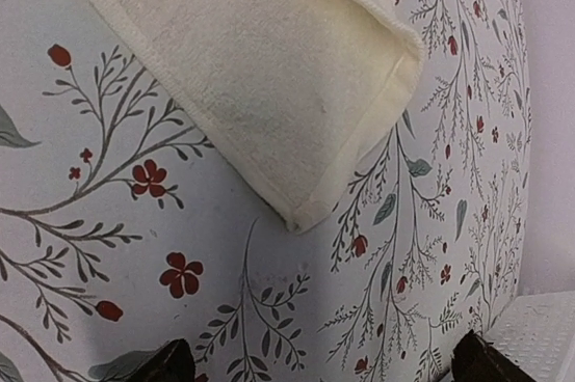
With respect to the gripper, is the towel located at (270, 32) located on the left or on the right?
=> Left
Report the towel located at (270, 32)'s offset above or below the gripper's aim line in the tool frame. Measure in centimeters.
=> Up by 8.3cm
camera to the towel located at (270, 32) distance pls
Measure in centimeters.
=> About 13.4cm
